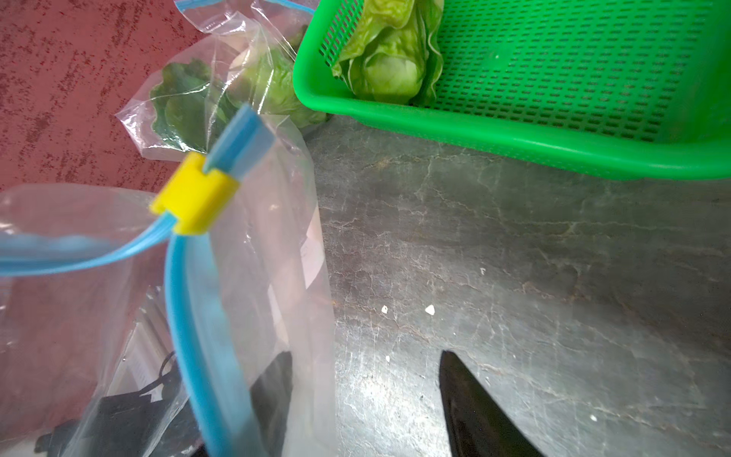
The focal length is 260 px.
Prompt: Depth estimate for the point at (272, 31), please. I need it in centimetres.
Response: roughly 29.0 cm

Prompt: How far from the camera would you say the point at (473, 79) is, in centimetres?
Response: roughly 27.9 cm

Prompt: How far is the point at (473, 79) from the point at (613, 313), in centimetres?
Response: roughly 23.5 cm

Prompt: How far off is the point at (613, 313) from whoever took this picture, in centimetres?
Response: roughly 18.4 cm

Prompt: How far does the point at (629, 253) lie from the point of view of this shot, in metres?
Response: roughly 0.188 m

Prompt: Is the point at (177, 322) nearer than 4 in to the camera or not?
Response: yes

